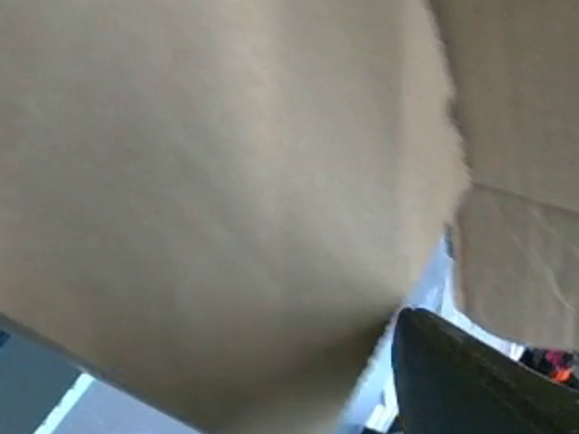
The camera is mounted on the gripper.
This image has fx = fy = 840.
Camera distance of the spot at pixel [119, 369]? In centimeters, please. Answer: About 11.4 cm.
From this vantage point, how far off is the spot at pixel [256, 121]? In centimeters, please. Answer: Depth: 10.9 cm.
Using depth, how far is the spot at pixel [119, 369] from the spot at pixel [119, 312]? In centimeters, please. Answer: Around 0.9 cm.
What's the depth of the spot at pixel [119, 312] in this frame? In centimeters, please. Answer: I'd say 11.0 cm.
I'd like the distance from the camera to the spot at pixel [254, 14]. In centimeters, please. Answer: It's about 10.3 cm away.
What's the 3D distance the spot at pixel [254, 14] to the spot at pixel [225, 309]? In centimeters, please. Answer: That's roughly 4.1 cm.
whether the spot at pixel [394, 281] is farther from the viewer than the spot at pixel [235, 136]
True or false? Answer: true
